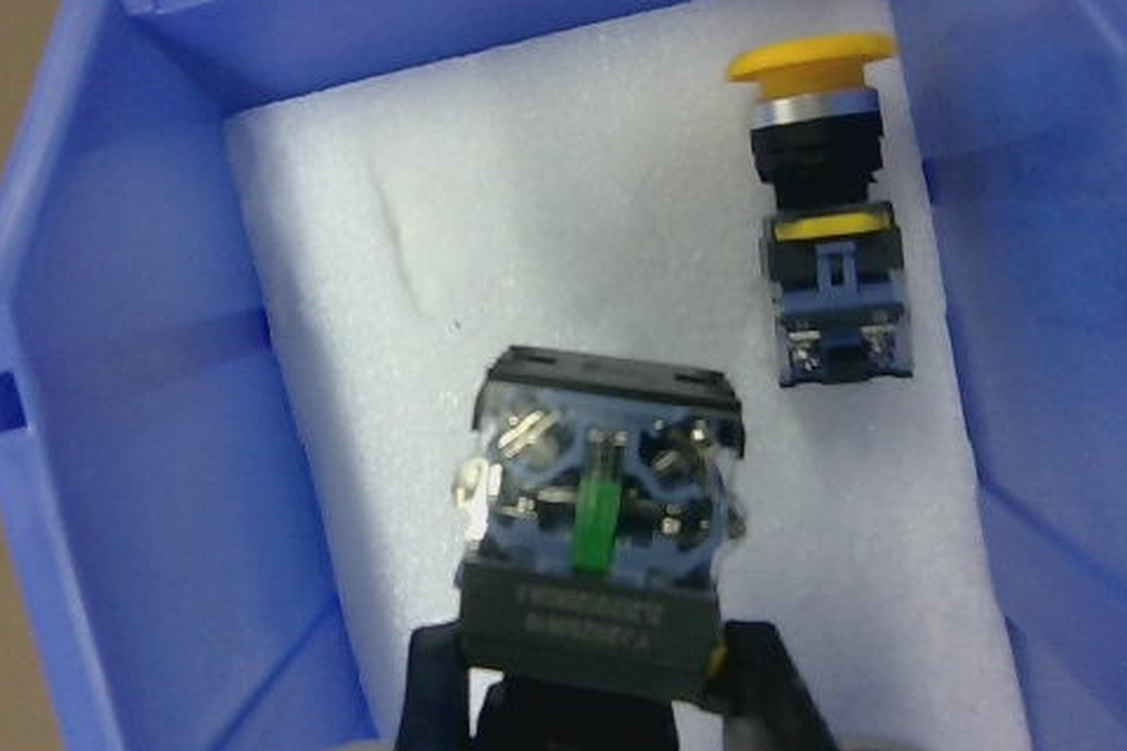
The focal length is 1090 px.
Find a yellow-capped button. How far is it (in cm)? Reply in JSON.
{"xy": [813, 64], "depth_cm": 23.9}
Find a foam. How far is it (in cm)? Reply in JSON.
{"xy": [552, 191], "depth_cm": 28.0}
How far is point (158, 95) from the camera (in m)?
0.256
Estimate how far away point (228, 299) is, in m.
0.272
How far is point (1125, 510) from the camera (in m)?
0.193
